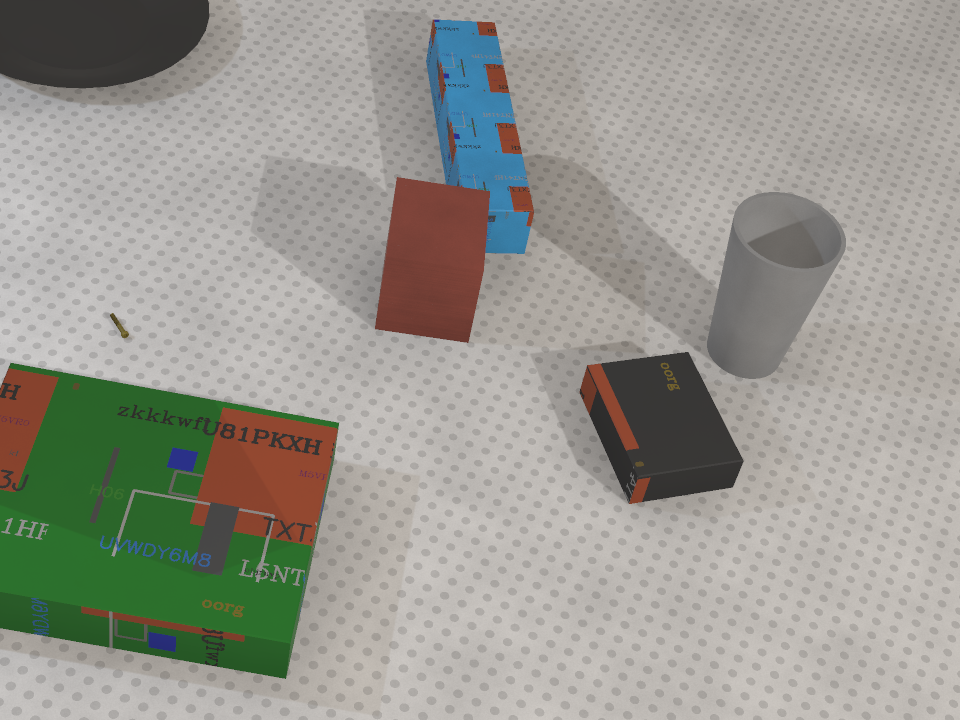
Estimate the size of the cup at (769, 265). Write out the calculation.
True size ≈ 12.0 cm
Opposite edges: (714, 361), (808, 200)
Size in pixels = √((808 - 714)² + (361 - 200)²) = 186 px
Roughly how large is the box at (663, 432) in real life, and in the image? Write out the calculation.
True size ≈ 9.4 cm
Opposite edges: (631, 359), (690, 493)
Size in pixels = √((690 - 631)² + (493 - 359)²) = 146 px
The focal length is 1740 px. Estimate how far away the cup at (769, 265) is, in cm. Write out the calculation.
Distance = focal length · true size / size in pixels = 1740 · 12.0 / 186 = 112.3 cm
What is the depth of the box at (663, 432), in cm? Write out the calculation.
Distance = focal length · true size / size in pixels = 1740 · 9.4 / 146 = 112.0 cm
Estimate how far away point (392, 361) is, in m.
1.084
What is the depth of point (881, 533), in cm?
104.9
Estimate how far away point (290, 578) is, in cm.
92.0
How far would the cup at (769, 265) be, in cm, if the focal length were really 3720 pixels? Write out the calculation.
Distance = focal length · true size / size in pixels = 3720 · 12.0 / 186 = 240.0 cm
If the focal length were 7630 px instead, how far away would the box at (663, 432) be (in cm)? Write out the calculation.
Distance = focal length · true size / size in pixels = 7630 · 9.4 / 146 = 491.2 cm
